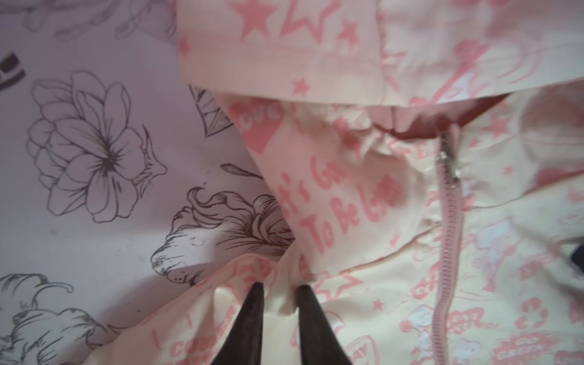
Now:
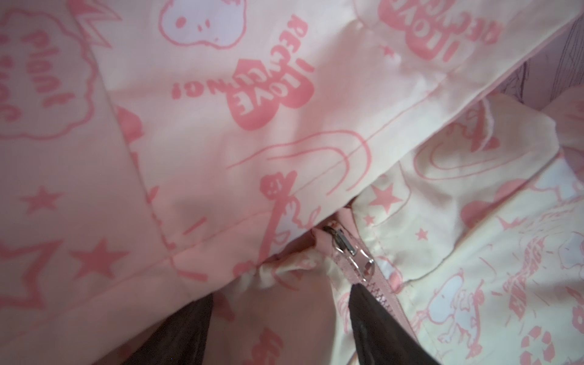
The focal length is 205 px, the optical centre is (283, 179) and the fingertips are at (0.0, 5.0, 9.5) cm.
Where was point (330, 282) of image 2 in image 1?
[424, 177]
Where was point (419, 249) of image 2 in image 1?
[498, 183]
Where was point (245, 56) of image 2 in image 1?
out of view
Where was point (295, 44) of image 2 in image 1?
out of view
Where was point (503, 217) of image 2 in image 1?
[574, 185]
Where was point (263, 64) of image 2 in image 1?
out of view
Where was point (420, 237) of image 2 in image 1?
[505, 172]
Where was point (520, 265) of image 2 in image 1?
[544, 248]
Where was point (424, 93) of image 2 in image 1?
out of view
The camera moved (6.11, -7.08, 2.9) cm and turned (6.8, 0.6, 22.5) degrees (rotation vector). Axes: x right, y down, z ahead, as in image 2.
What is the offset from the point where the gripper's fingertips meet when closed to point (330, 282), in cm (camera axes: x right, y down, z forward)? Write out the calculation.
In image 1: (424, 177)
Lens distortion: small
With the camera's turn undone = (424, 177) rotated by (-6.8, -0.6, -22.5) degrees = (413, 148)
Shift in y = 148 - 282 = -134 px
Pixels from centre = 148 - 179 = -31 px
Depth = (focal length * move down - pixels from centre * move ahead) / shift = (205 * (-7.08) - (-31) * 2.9) / (-134) = (-1451.4 - (-89.9)) / (-134) = -1361.5 / (-134) = 10.2 cm
Right of the camera ~ 2.3 cm
Down from the camera ~ 4.8 cm
Offset = (right, down, depth) - fingertips = (2.3, 4.8, 10.2) - (0.0, 5.0, 9.5) = (2.3, -0.2, 0.7) cm
Between the fingers? maybe
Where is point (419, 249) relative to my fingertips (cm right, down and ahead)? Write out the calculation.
In image 1: (498, 183)
Lens distortion: small
With the camera's turn undone = (498, 183) rotated by (-6.8, -0.6, -22.5) degrees = (481, 126)
Shift in y = 126 - 249 = -123 px
Pixels from centre = 126 - 179 = -53 px
Depth = (focal length * move down - pixels from centre * move ahead) / shift = (205 * (-7.08) - (-53) * 2.9) / (-123) = (-1451.4 - (-153.7)) / (-123) = -1297.7 / (-123) = 10.6 cm
Right of the camera ~ 7.1 cm
Down from the camera ~ 3.4 cm
Offset = (right, down, depth) - fingertips = (7.1, 3.4, 10.6) - (0.0, 5.0, 9.5) = (7.1, -1.6, 1.1) cm
Between the fingers? no
